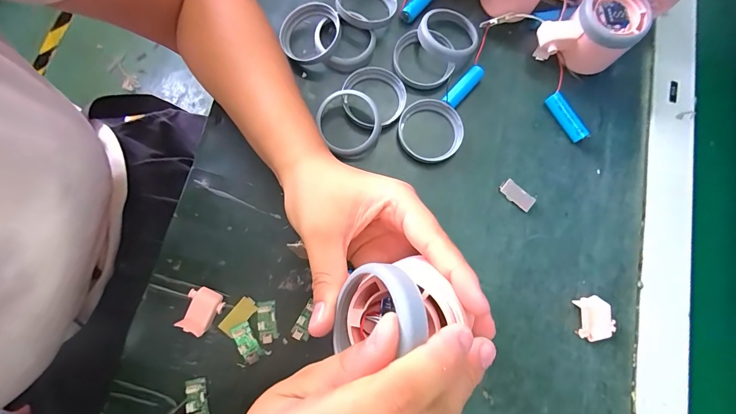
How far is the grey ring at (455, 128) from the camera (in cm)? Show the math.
Edges: (397, 131), (464, 131)
True size ≈ 6.1 cm
Apparent size = 464 − 397 = 67 px
Focal length ≈ 340 px
Distance from the camera = focal length × true size ÷ apparent size = 340 × 6.1 ÷ 67 = 31.0 cm
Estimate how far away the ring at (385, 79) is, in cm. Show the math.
Edges: (343, 100), (406, 100)
True size ≈ 5.8 cm
Apparent size = 406 − 343 = 63 px
Distance from the camera = focal length × true size ÷ apparent size = 340 × 5.8 ÷ 63 = 31.3 cm
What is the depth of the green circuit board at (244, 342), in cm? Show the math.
Edges: (236, 325), (256, 361)
True size ≈ 3.3 cm
Apparent size = √((256 − 236)² + (361 − 325)²) = 41 px
Distance from the camera = focal length × true size ÷ apparent size = 340 × 3.3 ÷ 41 = 27.4 cm
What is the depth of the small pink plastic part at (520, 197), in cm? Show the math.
Edges: (502, 183), (531, 206)
True size ≈ 3.4 cm
Apparent size = √((531 − 502)² + (206 − 183)²) = 37 px
Distance from the camera = focal length × true size ÷ apparent size = 340 × 3.4 ÷ 37 = 31.2 cm
